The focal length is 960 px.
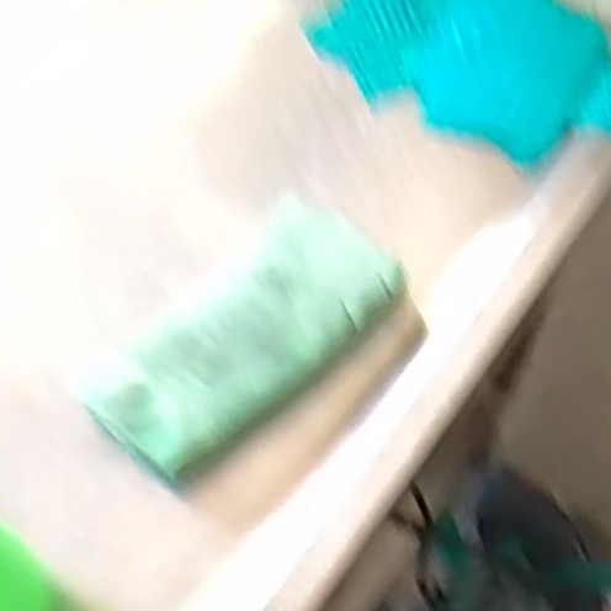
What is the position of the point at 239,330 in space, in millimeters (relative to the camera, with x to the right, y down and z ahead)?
(-29, 11, 433)

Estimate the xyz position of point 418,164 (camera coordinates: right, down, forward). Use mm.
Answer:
(60, -74, 500)

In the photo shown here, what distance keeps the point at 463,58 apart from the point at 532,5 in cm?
5.4

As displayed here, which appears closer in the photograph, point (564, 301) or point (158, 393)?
point (158, 393)

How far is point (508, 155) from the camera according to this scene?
1.637 feet

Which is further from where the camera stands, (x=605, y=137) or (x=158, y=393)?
(x=605, y=137)

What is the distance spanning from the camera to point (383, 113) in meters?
0.516

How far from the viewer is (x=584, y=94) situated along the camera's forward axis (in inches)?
19.97

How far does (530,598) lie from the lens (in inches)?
40.33

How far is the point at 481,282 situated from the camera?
0.454 meters

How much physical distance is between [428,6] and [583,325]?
0.352 m

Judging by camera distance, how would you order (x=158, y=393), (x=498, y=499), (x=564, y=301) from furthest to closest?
1. (x=498, y=499)
2. (x=564, y=301)
3. (x=158, y=393)

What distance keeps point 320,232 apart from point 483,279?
81 millimetres

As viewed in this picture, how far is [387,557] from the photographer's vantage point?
801mm

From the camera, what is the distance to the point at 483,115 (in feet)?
1.675

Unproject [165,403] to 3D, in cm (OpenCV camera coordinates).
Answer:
(-5.9, 4.1, 41.9)

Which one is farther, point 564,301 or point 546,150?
point 564,301

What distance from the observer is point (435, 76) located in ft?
1.725

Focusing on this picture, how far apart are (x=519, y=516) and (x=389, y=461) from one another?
0.693 meters

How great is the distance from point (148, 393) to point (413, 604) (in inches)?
26.53

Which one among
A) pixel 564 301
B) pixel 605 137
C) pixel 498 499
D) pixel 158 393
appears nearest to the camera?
pixel 158 393

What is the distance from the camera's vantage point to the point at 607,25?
535 millimetres

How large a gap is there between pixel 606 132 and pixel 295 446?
0.233 m
